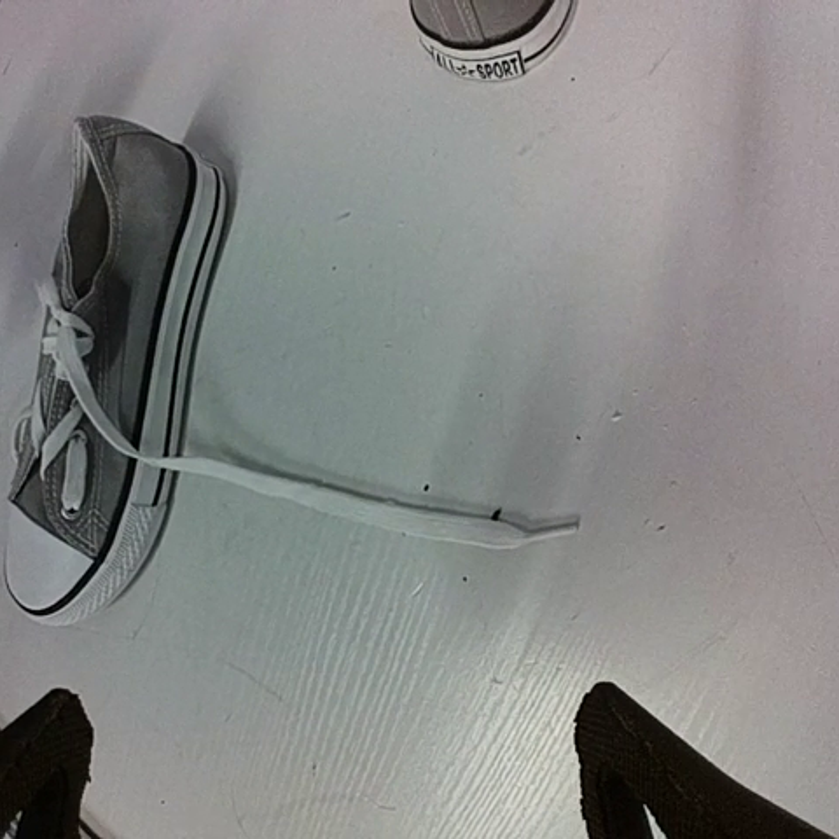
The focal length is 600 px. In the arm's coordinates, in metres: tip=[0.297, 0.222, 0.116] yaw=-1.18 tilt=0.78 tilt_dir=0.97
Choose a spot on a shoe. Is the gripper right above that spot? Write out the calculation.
Shoe: at (479, 39)
Going straight down, the gripper lands at: (506, 616)
Gap right in the image ≈ 0.017 m, after correcting for the viewing angle (in raw pixels, the point is left of the landing spot)
Gap up in the image ≈ 0.212 m
Image right, in the arm's axes = (cos(yaw), sin(yaw)) = (cos(-1.18), sin(-1.18)) = (0.381, -0.925)
Image up, in the arm's axes = (-sin(yaw), cos(yaw)) = (0.925, 0.381)
Move = gap right · image right + gap up · image up = 0.017 · (0.381, -0.925) + 0.212 · (0.925, 0.381) = (0.203, 0.065) m
Goal = tip + move = (0.297, 0.222) + (0.203, 0.065) = (0.500, 0.287) m
Length of the move = √(0.203² + 0.065²) = 0.213 m
Lined up (within 0.02 m)? 0.213 ≥ 0.02, so no
